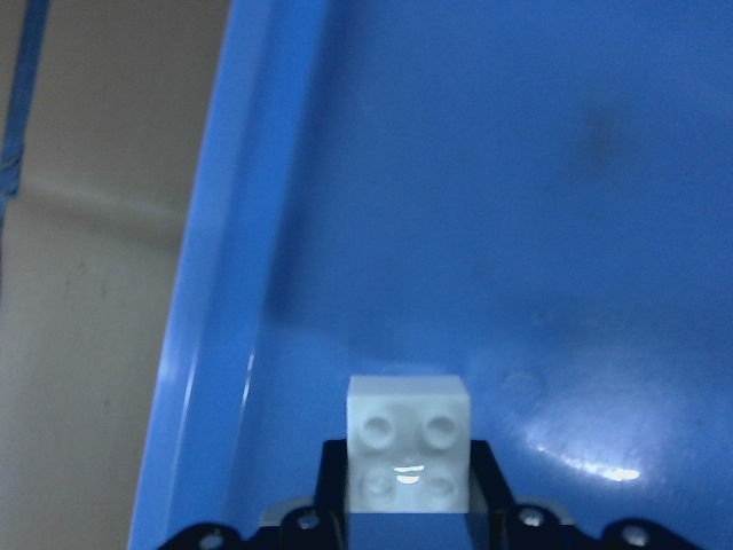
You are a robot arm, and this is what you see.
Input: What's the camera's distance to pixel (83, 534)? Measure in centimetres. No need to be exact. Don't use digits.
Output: twenty-three centimetres
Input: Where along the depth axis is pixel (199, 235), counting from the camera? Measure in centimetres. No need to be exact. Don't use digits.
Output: eighteen centimetres
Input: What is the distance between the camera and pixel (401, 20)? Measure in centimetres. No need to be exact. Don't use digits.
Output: nineteen centimetres
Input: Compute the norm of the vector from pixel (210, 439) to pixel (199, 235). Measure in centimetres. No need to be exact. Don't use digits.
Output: eight centimetres
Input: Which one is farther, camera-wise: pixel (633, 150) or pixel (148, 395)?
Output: pixel (148, 395)
